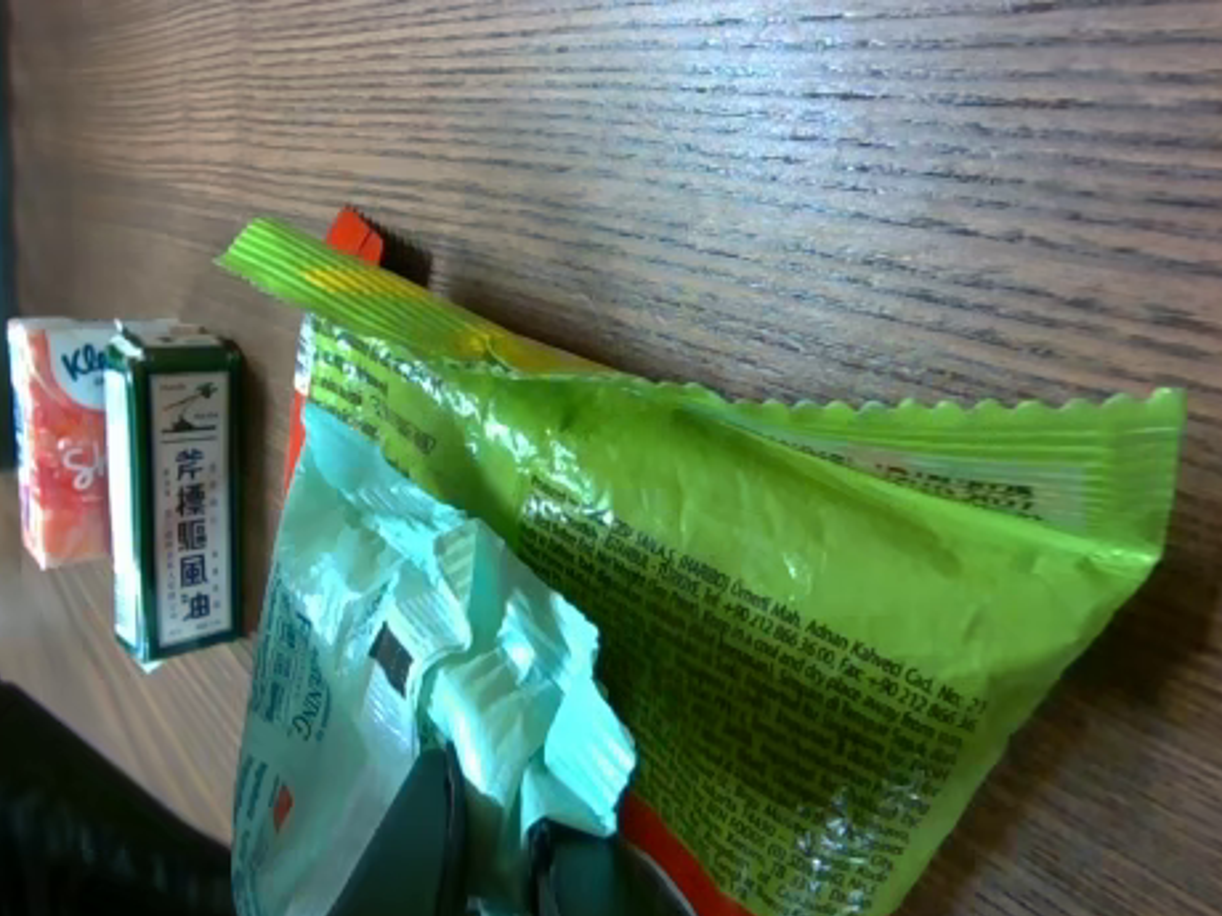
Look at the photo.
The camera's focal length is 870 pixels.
Question: Estimate the white label seen at (192, 412)'s real width, not how big it looks in the image. [mm]
Answer: 20 millimetres

Question: Which has the larger distance to the camera, the white label seen at (192, 412) or the green packet seen at (846, 569)?
Answer: The white label

Question: How long is the white label seen at (192, 412) from one end to the other? [mm]
Answer: 81 millimetres

